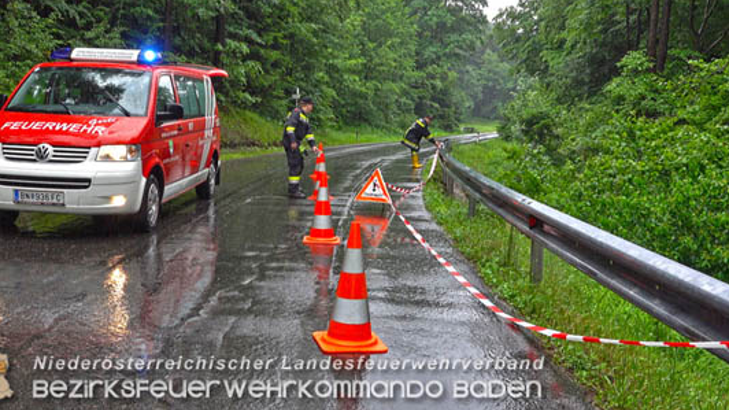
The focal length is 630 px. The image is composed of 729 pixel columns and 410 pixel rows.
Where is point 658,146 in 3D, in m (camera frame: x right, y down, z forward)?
(5.30, -1.07, 11.68)

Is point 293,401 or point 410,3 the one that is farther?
point 410,3

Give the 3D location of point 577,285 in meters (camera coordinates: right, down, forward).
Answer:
(2.22, 0.84, 6.75)

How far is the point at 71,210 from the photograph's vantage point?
7.32 metres

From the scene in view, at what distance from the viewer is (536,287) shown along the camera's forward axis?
20.0ft

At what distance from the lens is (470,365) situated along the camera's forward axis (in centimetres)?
419

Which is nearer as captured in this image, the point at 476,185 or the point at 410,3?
the point at 476,185

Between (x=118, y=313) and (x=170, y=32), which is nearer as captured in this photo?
(x=118, y=313)

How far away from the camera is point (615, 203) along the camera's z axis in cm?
989

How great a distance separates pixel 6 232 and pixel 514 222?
20.3 feet

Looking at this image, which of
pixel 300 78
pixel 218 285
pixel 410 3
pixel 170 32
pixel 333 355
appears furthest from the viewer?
pixel 410 3

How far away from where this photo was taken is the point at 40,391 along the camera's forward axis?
3451 mm

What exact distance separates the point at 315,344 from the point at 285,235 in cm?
426

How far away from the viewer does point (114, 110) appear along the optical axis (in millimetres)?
8110

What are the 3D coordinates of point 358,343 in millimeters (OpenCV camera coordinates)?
(-45, 951, 4375)

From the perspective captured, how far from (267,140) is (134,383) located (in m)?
28.2

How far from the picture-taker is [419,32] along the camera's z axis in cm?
7893

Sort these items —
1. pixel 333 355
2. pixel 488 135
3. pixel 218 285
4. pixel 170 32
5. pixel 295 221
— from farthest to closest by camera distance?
pixel 488 135, pixel 170 32, pixel 295 221, pixel 218 285, pixel 333 355

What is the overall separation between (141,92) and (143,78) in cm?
31

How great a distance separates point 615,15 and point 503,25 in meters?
9.73

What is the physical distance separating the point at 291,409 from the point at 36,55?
16384mm

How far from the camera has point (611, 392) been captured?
150 inches

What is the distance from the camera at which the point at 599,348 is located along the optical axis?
4.45 meters
